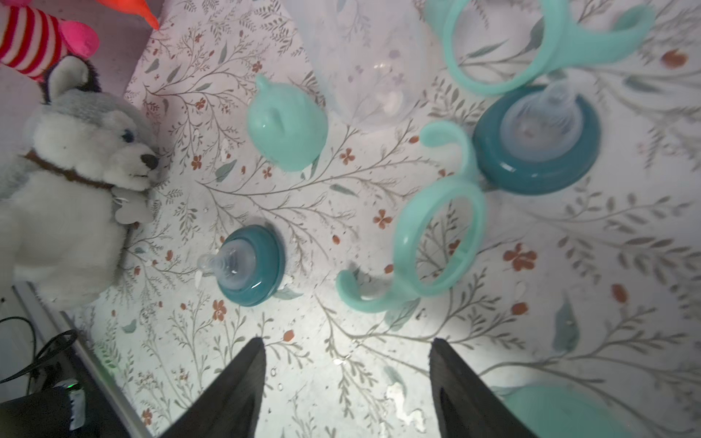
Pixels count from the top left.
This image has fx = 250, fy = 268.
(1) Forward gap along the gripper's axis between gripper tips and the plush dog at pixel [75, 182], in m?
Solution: around 0.181m
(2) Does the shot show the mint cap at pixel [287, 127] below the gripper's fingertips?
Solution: no
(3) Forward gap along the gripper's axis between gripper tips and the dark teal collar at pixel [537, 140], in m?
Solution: around 0.083m
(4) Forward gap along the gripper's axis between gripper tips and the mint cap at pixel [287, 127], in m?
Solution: around 0.142m
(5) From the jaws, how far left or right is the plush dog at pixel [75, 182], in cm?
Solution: 29.0cm left
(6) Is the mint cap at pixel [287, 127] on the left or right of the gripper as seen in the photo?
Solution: left
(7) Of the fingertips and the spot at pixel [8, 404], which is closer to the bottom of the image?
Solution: the spot at pixel [8, 404]
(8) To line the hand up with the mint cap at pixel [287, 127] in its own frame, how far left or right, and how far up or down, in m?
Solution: 0.050m left, 0.058m up
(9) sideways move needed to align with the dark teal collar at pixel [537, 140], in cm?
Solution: 10.9cm right
